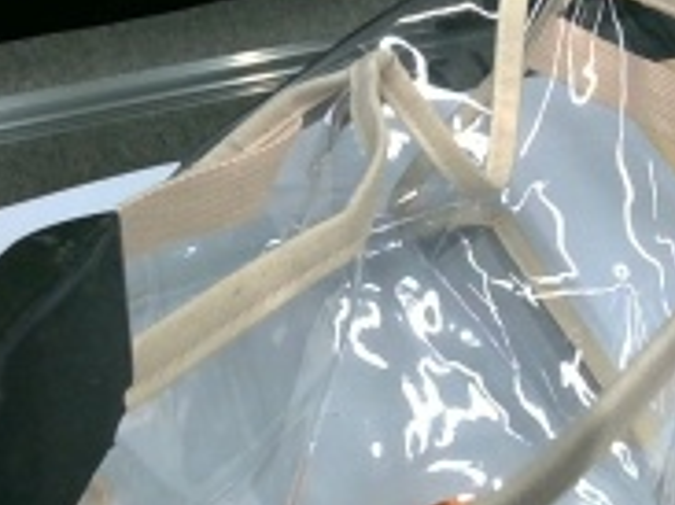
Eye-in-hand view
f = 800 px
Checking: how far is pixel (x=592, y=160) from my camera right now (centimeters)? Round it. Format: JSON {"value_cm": 42}
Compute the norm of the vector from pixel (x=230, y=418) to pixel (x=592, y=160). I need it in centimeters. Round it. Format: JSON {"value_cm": 23}
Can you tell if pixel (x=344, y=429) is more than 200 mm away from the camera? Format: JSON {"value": true}
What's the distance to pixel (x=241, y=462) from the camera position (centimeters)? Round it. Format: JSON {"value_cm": 32}
